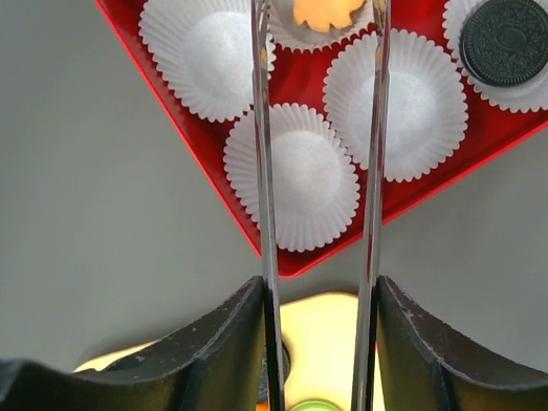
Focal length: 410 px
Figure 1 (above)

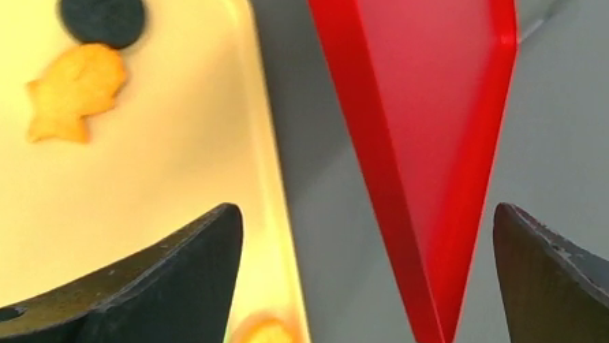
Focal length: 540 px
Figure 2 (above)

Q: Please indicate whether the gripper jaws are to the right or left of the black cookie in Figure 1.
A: Left
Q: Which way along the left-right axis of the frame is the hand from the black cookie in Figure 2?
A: Right
